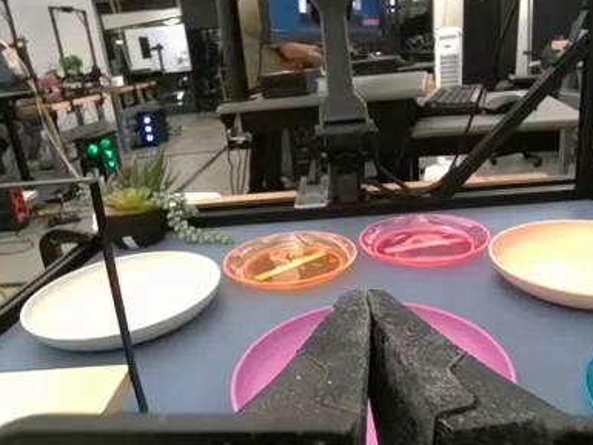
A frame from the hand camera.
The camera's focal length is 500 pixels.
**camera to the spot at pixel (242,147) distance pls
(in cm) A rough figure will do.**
~121 centimetres

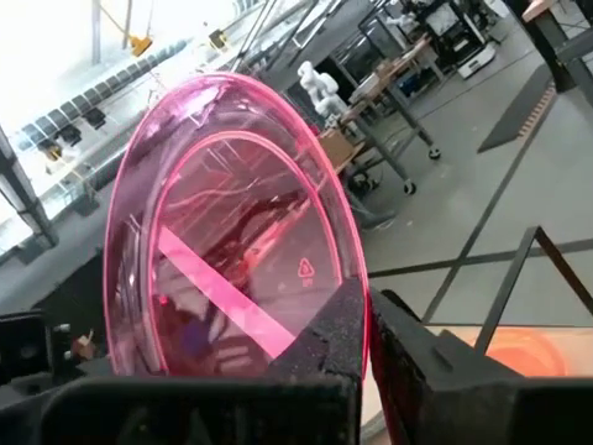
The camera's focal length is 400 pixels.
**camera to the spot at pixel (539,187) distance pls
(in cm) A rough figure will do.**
~223 centimetres

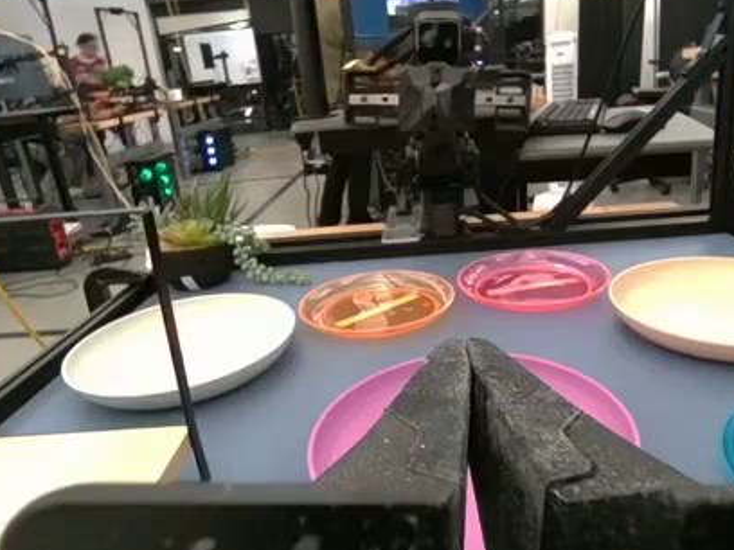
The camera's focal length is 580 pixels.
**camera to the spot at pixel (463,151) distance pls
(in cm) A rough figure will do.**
~70 centimetres

